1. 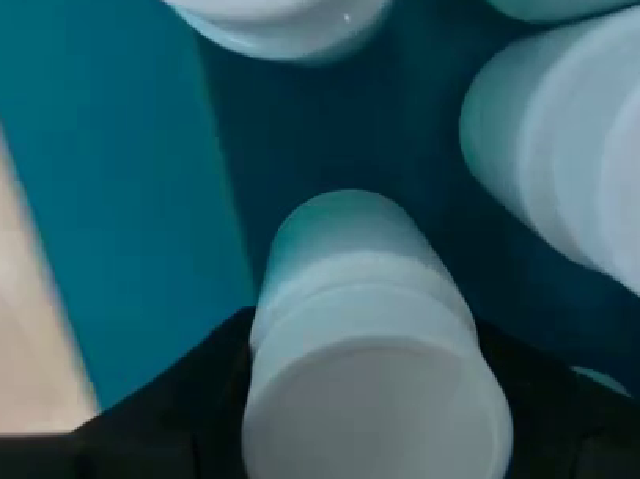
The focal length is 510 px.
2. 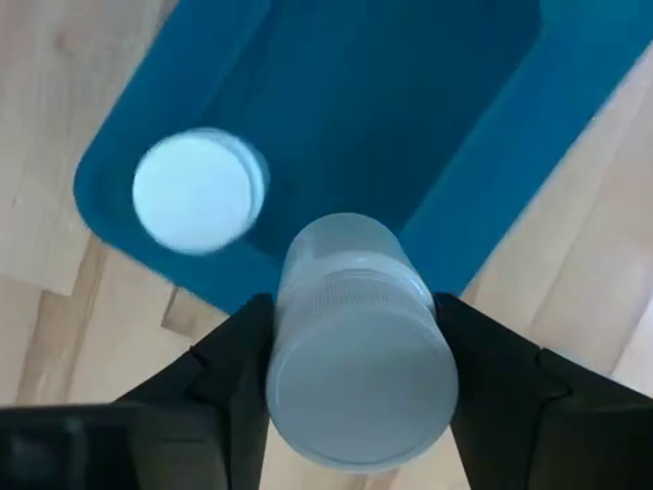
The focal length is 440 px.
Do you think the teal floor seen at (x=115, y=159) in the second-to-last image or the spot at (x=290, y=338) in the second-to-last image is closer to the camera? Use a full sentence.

Of the teal floor seen at (x=115, y=159) in the second-to-last image and the spot at (x=290, y=338) in the second-to-last image, the one in front from the camera's view is the spot at (x=290, y=338) in the second-to-last image.

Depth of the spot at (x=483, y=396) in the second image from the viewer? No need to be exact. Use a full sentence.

The spot at (x=483, y=396) in the second image is at a depth of 0.08 m.

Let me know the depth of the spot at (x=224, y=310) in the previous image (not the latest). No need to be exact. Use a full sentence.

The spot at (x=224, y=310) in the previous image (not the latest) appears at a camera distance of 0.14 m.

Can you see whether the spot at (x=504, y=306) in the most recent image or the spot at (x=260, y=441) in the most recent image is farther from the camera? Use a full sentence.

Between the spot at (x=504, y=306) in the most recent image and the spot at (x=260, y=441) in the most recent image, the object deeper in the scene is the spot at (x=504, y=306) in the most recent image.

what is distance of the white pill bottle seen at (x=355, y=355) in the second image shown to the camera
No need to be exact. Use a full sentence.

As far as I can tell, the white pill bottle seen at (x=355, y=355) in the second image shown is 0.08 m from the camera.

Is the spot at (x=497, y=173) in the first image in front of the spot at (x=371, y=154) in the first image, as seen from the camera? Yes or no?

yes

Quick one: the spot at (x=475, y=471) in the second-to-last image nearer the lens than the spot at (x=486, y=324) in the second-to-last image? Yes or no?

yes

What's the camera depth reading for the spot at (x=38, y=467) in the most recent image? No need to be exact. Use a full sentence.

The z-distance from the camera to the spot at (x=38, y=467) in the most recent image is 0.04 m.

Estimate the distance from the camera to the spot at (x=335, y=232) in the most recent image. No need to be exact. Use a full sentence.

The distance from the camera to the spot at (x=335, y=232) in the most recent image comes out to 0.12 m.

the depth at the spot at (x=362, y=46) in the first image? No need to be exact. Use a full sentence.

The spot at (x=362, y=46) in the first image lies at roughly 0.11 m from the camera.

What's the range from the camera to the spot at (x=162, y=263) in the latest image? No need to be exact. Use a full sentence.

The range from the camera to the spot at (x=162, y=263) in the latest image is 0.14 m.

